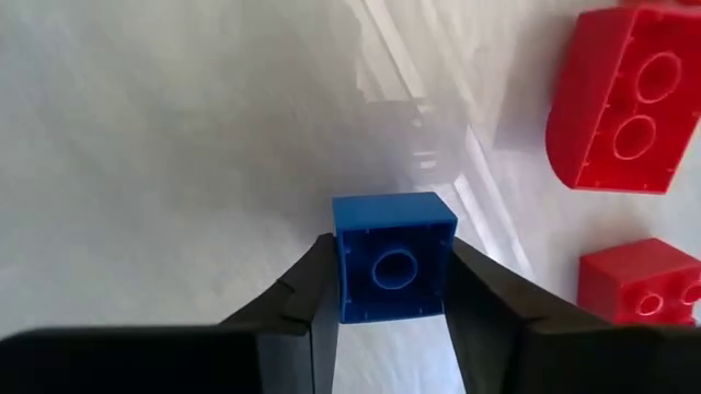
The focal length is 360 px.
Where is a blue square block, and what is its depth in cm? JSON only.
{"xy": [395, 228], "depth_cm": 9.5}
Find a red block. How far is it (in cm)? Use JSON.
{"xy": [627, 104], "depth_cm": 9.6}
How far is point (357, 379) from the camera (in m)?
0.149
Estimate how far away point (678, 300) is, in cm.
12.5
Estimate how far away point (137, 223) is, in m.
0.114
